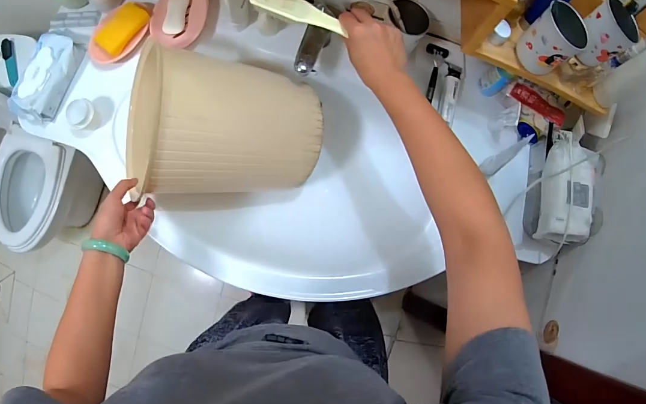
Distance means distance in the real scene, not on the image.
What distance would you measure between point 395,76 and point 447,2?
301mm

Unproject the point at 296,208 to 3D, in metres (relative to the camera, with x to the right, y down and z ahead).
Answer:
(-0.052, 0.012, 0.725)

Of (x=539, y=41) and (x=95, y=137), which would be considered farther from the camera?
(x=95, y=137)

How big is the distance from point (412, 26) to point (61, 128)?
705 mm

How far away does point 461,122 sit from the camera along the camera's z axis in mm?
648

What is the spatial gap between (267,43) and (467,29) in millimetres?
364

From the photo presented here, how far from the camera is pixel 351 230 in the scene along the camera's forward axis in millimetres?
705

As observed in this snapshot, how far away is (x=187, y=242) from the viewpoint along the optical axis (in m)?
0.616

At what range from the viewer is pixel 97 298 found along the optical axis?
0.374m

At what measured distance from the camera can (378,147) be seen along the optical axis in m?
0.754

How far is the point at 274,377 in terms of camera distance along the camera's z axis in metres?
0.284

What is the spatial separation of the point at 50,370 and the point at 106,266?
6.20 inches

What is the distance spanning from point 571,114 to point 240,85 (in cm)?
65.0

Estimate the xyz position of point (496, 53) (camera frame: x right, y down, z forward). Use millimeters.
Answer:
(284, -221, 497)

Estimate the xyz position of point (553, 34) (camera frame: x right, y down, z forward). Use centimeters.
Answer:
(32.9, -21.1, 39.0)

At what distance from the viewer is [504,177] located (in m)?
0.659

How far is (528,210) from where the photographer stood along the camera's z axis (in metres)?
0.655

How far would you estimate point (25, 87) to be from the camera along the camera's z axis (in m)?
0.526

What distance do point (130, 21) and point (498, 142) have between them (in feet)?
2.485
